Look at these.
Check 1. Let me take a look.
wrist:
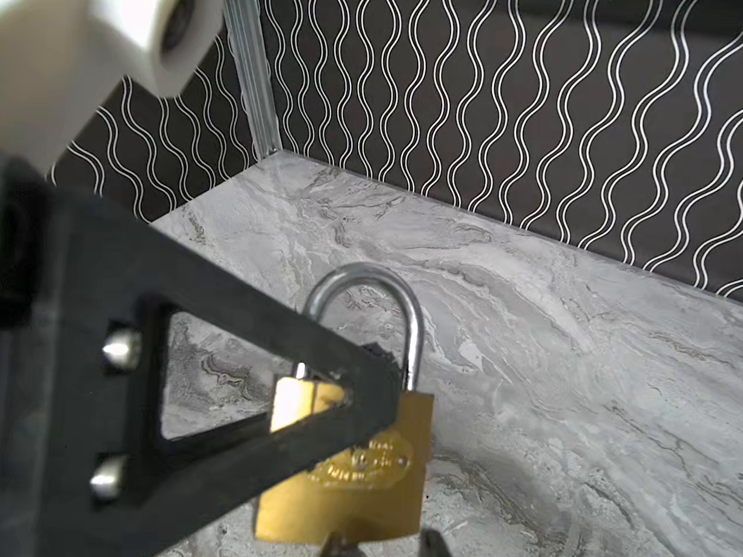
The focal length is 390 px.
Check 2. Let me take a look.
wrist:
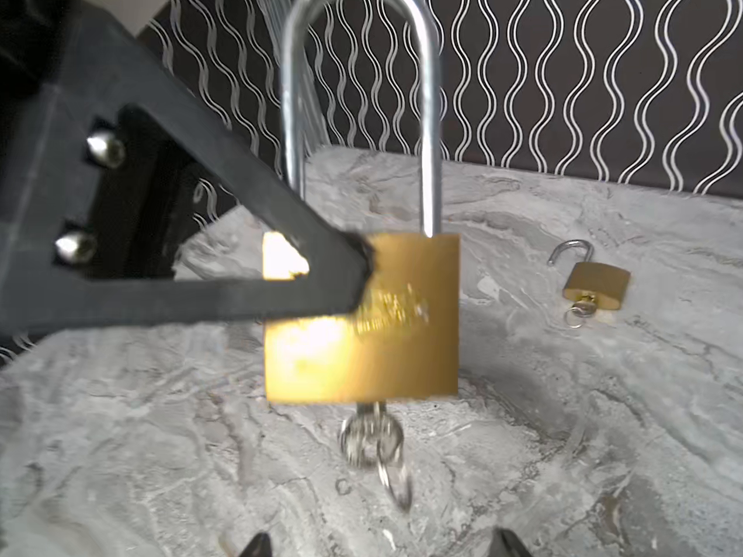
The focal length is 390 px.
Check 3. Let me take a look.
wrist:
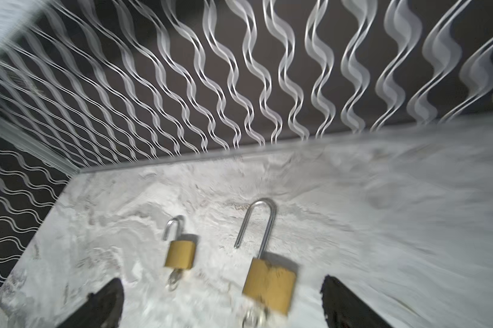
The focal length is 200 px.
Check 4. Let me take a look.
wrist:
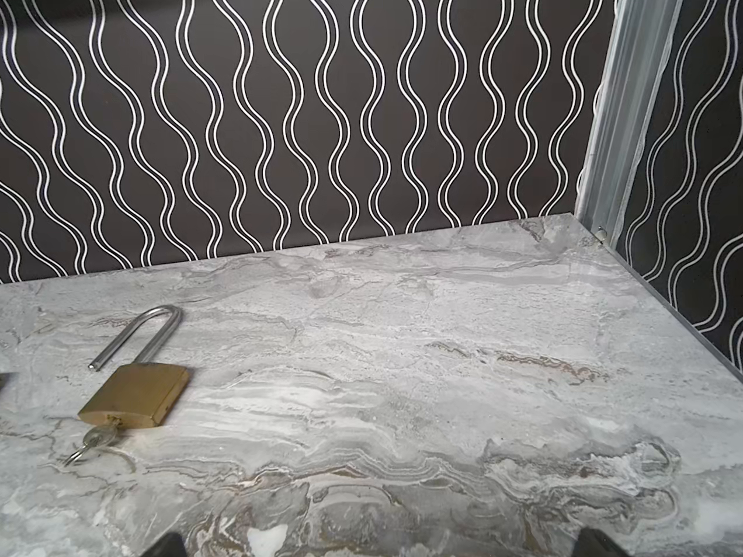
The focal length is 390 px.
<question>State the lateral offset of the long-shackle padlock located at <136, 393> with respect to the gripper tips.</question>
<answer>Left by 16.9 centimetres</answer>
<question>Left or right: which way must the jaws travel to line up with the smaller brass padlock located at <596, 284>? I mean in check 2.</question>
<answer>Right</answer>
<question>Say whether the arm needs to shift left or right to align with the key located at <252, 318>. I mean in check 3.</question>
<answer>Right</answer>
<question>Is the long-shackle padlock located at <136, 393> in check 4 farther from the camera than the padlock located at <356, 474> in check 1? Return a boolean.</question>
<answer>True</answer>
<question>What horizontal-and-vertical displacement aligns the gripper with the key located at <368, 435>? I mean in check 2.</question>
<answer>Left by 0.3 centimetres, up by 0.6 centimetres</answer>
